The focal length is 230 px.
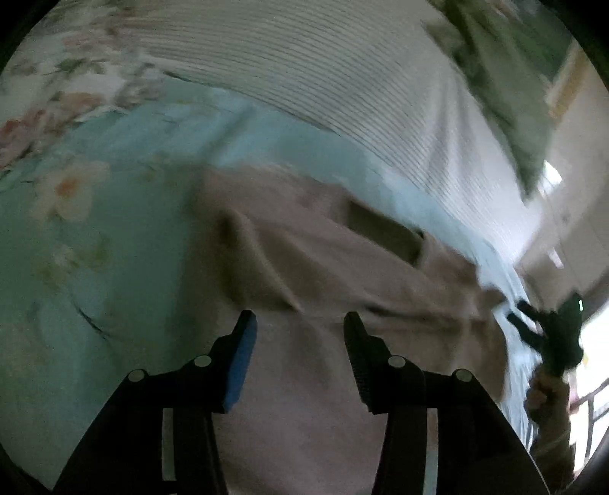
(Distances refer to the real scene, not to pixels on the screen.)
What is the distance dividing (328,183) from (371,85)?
24.0 centimetres

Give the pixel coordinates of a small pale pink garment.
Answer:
(324, 274)

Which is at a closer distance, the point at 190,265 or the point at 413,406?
the point at 413,406

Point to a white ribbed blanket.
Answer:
(324, 69)

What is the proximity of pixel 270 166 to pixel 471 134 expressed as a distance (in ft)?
1.562

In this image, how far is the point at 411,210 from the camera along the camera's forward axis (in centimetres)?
38.1

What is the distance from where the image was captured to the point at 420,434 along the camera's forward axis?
1.70 inches

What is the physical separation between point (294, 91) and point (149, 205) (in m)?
0.340

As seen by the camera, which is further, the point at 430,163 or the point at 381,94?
the point at 430,163

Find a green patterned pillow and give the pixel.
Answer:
(506, 95)

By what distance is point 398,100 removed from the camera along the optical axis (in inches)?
13.46

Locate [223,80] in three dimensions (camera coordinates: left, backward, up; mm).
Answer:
(144, -338, 335)

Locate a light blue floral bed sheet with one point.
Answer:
[95,267]

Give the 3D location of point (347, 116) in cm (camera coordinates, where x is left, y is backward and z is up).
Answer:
(-8.7, -37.8, 26.1)

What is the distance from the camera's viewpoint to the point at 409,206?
0.383 metres

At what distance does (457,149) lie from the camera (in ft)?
1.339

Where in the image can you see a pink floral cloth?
(57, 88)

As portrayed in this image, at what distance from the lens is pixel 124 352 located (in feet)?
0.350

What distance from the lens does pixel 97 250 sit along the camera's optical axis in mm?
127

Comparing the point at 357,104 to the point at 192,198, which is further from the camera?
the point at 357,104

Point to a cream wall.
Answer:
(579, 152)

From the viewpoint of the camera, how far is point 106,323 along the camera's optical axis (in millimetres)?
109

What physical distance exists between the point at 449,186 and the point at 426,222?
18.9cm
